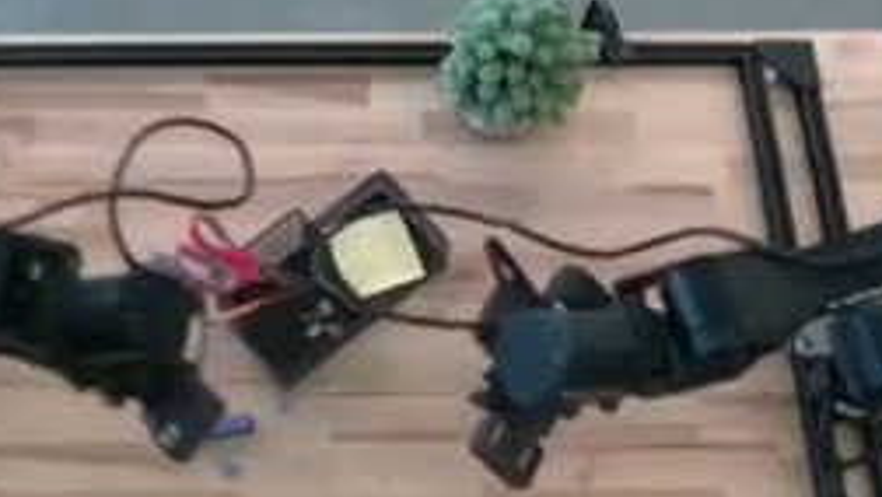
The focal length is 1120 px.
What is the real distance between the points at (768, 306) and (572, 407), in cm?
19.3
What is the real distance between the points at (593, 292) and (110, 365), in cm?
38.1
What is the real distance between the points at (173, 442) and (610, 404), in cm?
31.5
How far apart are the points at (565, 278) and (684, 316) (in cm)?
17.8
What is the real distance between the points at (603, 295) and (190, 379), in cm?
33.5
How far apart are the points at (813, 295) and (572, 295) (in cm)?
21.5
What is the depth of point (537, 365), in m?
0.724
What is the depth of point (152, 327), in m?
0.727
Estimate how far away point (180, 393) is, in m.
0.806
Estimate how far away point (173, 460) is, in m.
0.793
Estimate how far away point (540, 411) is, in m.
0.835
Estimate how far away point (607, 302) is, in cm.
89.1
